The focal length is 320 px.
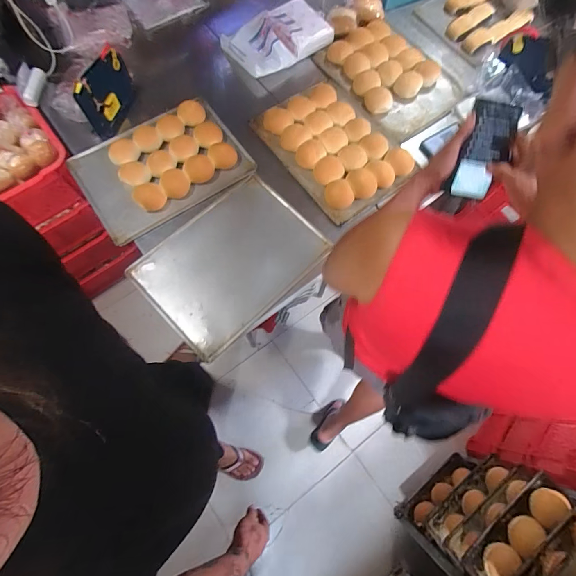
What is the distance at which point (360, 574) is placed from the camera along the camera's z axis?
1.246 m

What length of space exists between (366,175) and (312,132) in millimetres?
213

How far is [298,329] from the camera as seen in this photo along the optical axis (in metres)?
1.550

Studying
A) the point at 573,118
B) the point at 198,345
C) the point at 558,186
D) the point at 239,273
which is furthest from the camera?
the point at 239,273

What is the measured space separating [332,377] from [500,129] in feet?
3.762

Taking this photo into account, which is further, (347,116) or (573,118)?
(347,116)

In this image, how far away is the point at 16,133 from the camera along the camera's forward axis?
39.94 inches

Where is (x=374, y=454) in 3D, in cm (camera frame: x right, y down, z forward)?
(37.3, 71.8, 138.1)

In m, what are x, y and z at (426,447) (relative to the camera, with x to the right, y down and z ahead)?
(0.583, 0.672, 1.347)

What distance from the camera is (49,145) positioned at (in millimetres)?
997

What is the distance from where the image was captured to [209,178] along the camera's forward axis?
931 millimetres

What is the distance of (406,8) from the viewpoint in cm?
117.6

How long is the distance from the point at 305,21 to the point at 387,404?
1195mm

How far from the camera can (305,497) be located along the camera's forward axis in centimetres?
135.7

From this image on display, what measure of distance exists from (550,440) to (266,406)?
102.2cm

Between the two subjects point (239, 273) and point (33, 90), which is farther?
point (33, 90)

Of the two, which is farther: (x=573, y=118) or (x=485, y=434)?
(x=485, y=434)

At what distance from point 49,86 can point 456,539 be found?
1.806 metres

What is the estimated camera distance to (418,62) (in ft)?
3.422

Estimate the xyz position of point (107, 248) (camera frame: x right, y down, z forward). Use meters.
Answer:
(-0.745, -0.163, 1.324)

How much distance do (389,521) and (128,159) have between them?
158.4cm

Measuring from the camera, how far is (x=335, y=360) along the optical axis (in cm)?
148.4

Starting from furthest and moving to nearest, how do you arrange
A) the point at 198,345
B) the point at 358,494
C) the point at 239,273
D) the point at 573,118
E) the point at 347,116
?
the point at 358,494 → the point at 347,116 → the point at 239,273 → the point at 198,345 → the point at 573,118
